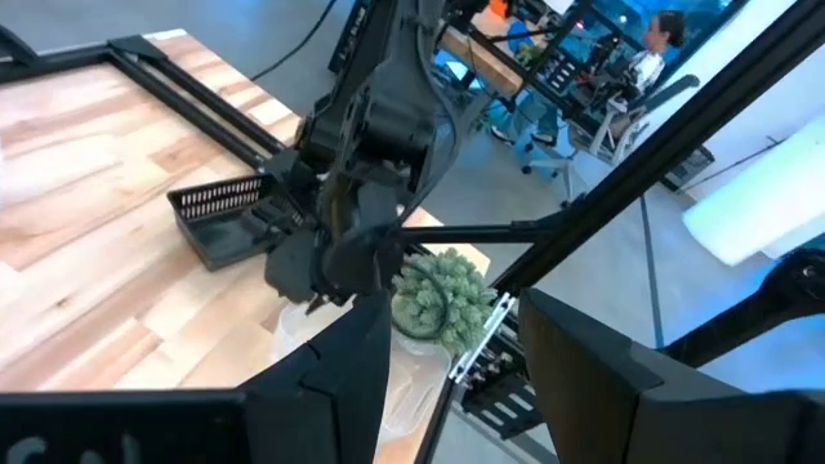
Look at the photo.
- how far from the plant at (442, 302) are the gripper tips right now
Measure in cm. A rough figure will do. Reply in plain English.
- The plant at (442, 302) is located 43 centimeters from the end effector's fingertips.
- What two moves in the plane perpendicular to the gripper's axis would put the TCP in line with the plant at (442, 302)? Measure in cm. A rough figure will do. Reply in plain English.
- To center the plant at (442, 302) on the tool axis, the gripper moves 2 centimeters right and 21 centimeters down.
